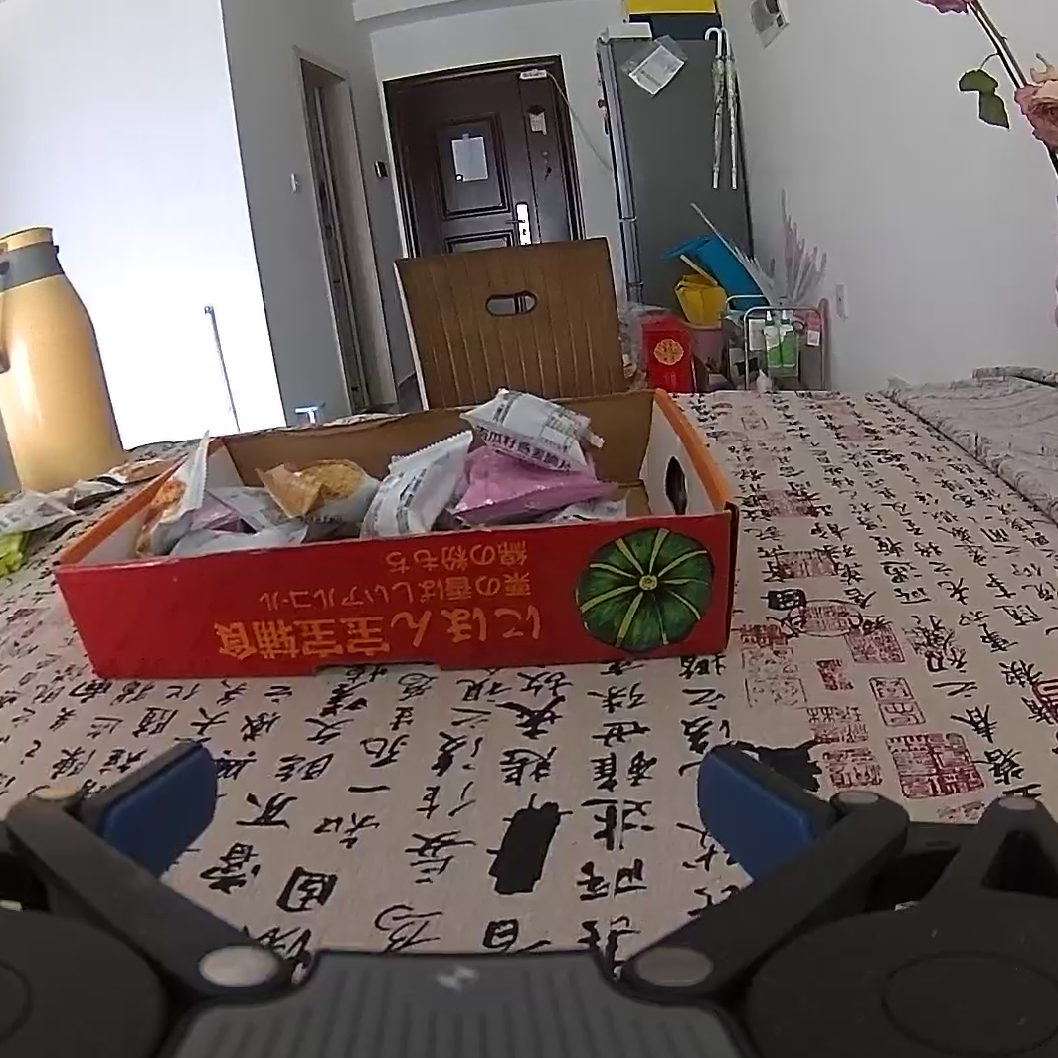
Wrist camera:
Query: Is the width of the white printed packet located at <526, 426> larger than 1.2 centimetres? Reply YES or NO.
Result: YES
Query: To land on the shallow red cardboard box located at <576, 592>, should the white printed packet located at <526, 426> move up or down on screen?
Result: Down
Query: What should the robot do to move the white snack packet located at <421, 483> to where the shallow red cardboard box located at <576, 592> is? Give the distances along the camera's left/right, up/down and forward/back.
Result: 6.6 centimetres to the right; 5.1 centimetres down; 5.0 centimetres back
